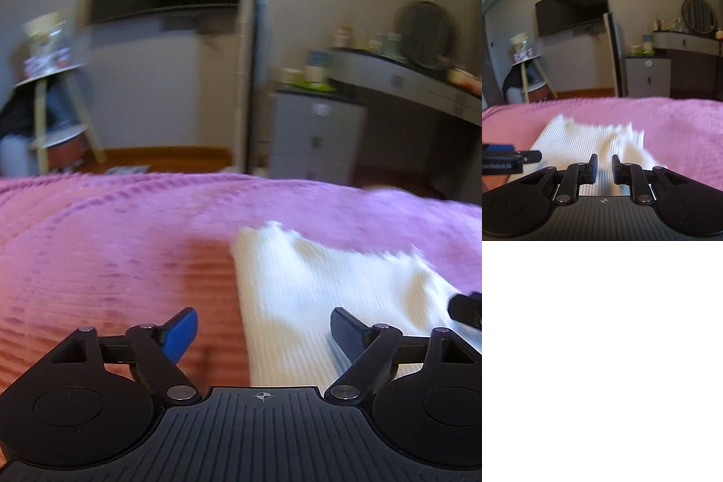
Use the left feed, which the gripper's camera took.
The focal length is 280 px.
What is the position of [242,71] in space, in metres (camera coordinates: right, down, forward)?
(-0.008, -0.814, 1.155)

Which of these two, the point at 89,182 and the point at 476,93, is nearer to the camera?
the point at 89,182

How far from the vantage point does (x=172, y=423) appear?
5.0 cm

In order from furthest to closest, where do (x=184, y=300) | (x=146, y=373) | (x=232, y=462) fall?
1. (x=184, y=300)
2. (x=146, y=373)
3. (x=232, y=462)

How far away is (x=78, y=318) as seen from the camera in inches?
7.44

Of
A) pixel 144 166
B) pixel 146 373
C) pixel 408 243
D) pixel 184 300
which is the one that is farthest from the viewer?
pixel 144 166

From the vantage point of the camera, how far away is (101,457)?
3.7 centimetres

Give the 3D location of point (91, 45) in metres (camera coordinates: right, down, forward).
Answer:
(-0.982, -1.237, 1.240)

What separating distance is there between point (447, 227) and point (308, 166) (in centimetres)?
99.1

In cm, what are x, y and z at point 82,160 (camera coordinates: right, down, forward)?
(-110.3, -55.8, 163.7)

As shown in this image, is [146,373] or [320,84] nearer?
[146,373]

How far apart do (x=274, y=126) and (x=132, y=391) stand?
1.222 metres

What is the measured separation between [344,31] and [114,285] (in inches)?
60.79

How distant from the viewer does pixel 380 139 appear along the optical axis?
4.666ft

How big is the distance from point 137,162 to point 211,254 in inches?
66.83

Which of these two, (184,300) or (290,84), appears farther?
(290,84)

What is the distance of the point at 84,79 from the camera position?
4.531 feet

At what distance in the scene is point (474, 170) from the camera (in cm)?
106.7

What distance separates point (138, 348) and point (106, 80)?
1888 mm

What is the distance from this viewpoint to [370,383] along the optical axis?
61 mm

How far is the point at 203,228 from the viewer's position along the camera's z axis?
0.932ft

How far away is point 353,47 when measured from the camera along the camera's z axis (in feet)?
3.621

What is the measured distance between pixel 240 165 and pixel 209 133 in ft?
1.211
